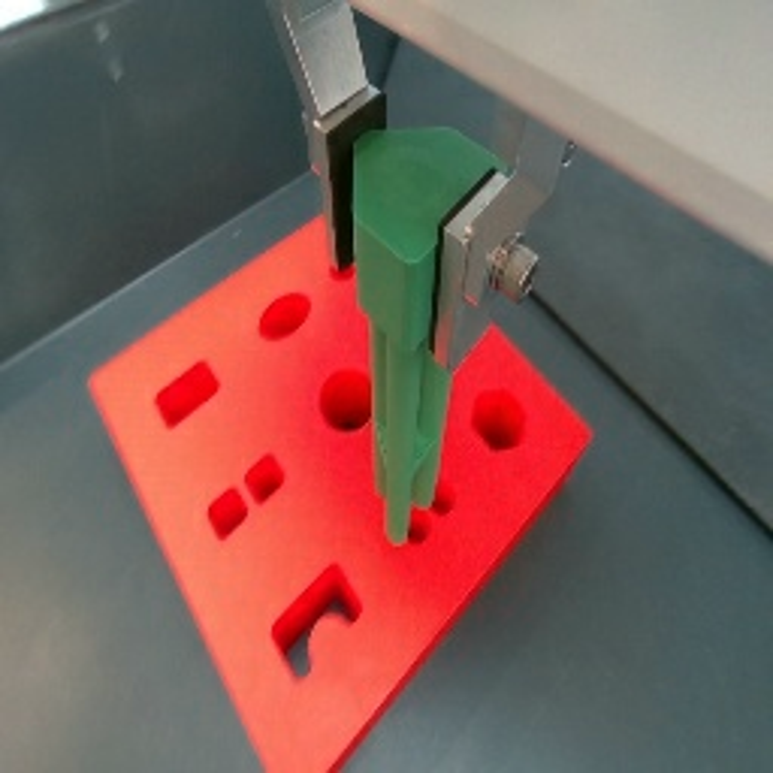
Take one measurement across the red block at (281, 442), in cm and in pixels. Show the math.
True size ≈ 23.0 cm
Edge pixels: (169, 322), (452, 623)
Size in pixels = √((452 − 169)² + (623 − 322)²) = 413 px
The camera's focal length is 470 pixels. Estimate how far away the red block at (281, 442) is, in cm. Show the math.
Depth = focal length × true size ÷ size in pixels = 470 × 23.0 ÷ 413 = 26.2 cm
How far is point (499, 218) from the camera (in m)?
0.113
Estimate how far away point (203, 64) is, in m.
0.373
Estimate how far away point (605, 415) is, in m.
0.357
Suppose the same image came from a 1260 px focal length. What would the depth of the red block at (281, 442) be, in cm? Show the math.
Depth = focal length × true size ÷ size in pixels = 1260 × 23.0 ÷ 413 = 70.2 cm
